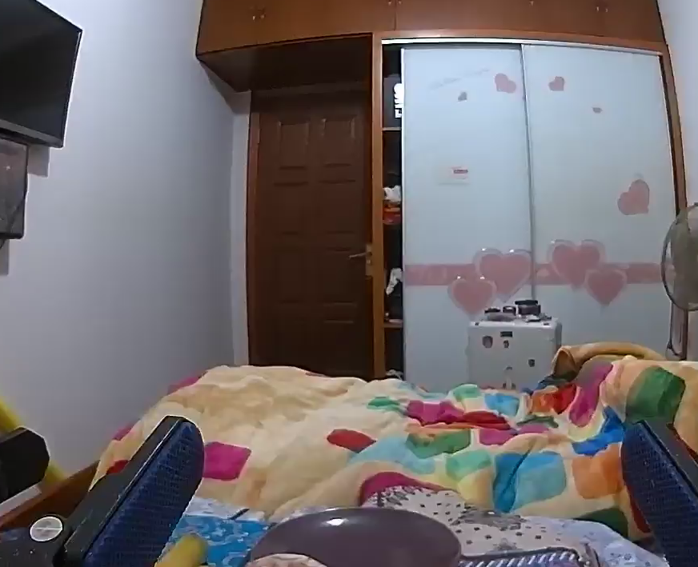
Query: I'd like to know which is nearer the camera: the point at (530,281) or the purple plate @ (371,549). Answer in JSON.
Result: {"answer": "purple plate @ (371,549)"}
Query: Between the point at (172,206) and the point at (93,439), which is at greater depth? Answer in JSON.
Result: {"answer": "point at (172,206)"}
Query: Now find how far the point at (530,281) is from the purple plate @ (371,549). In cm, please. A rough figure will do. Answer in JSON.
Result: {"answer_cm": 196}
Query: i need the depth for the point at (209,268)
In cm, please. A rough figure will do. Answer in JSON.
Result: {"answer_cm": 281}
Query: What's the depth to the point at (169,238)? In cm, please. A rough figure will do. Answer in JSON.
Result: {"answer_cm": 236}
